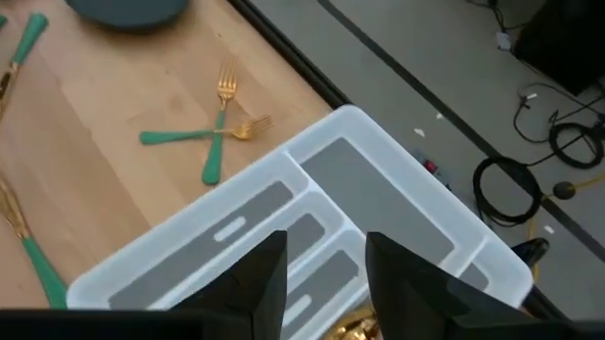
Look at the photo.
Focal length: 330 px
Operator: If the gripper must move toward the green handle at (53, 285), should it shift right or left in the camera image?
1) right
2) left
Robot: 2)
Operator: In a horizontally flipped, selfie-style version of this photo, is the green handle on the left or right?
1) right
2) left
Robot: 1)
